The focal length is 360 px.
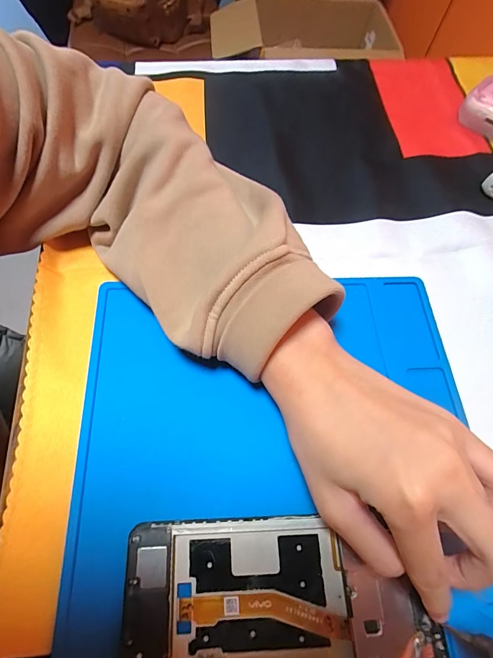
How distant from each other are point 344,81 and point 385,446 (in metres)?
0.37

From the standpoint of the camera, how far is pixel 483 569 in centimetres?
15.2

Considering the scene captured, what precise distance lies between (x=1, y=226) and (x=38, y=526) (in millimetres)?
181

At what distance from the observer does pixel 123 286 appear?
24.2cm

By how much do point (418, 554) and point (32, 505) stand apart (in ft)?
0.62

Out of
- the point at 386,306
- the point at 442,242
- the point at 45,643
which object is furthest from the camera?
the point at 442,242

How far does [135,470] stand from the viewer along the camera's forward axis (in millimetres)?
200

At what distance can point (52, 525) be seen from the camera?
0.19 metres

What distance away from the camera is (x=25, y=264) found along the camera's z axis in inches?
41.83

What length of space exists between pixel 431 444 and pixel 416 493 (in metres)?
0.02

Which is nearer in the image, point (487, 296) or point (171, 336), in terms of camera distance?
point (171, 336)

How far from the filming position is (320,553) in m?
0.18

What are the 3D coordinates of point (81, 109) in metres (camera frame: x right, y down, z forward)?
(-0.103, -0.135, 0.214)

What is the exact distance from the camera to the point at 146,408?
0.706 feet

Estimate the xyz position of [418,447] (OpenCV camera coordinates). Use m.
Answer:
(0.070, 0.048, 0.150)

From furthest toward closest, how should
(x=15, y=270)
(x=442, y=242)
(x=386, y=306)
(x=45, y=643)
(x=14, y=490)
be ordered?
(x=15, y=270), (x=442, y=242), (x=386, y=306), (x=14, y=490), (x=45, y=643)

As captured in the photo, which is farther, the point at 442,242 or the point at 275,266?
the point at 442,242

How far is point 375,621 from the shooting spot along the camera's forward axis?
17.2 cm

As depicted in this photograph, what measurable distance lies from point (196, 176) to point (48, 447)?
0.18m

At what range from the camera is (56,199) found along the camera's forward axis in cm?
22.1

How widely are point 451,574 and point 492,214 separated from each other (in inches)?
10.36

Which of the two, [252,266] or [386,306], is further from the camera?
[386,306]

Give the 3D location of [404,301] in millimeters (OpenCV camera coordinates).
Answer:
(109, -20, 256)
